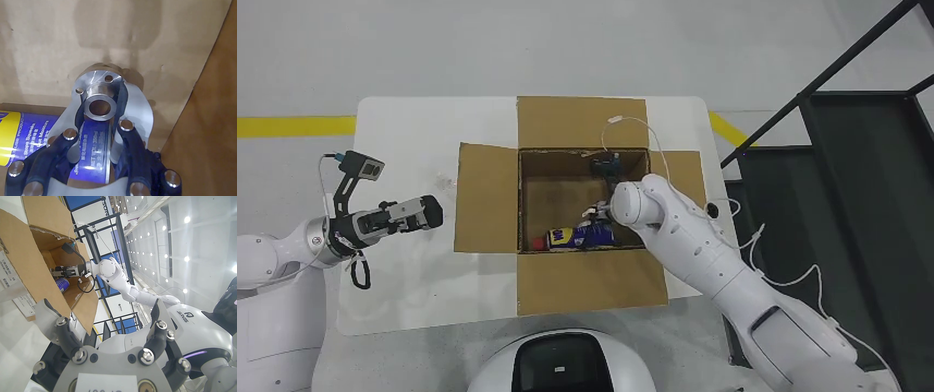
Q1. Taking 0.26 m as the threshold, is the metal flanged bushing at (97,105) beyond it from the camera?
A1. no

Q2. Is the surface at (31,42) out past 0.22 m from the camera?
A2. no

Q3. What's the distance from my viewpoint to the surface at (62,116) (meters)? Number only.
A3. 0.096

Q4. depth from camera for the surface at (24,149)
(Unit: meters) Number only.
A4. 0.122

